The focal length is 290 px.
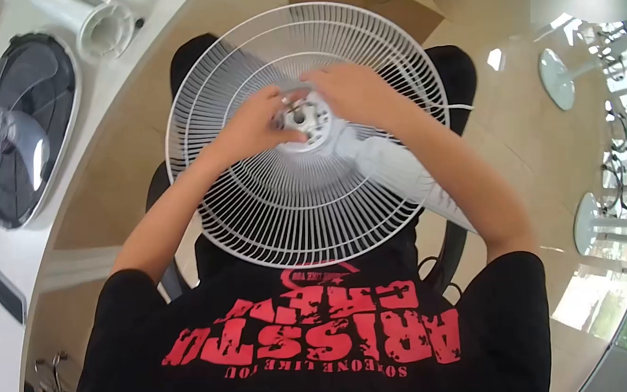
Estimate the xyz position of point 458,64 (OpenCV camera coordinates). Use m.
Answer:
(0.285, -0.239, 0.459)

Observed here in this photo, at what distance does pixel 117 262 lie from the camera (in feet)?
1.03

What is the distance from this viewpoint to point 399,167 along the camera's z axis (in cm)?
40.0

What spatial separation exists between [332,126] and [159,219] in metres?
0.28

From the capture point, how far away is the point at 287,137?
420mm

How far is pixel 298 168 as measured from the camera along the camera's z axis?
1.414ft

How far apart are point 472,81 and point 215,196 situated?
0.52m

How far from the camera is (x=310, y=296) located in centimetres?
30.8

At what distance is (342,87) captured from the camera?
0.36m

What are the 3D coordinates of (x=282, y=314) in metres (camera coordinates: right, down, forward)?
(-0.030, 0.124, 0.284)

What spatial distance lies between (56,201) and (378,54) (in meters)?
0.60

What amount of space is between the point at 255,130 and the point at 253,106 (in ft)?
0.13

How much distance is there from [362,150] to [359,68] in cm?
12.7

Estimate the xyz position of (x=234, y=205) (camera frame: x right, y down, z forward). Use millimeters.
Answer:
(-121, 15, 431)

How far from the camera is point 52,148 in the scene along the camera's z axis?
0.31 metres

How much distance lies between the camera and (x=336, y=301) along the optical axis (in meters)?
0.31

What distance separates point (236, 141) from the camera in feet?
1.22

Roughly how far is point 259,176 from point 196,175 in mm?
117
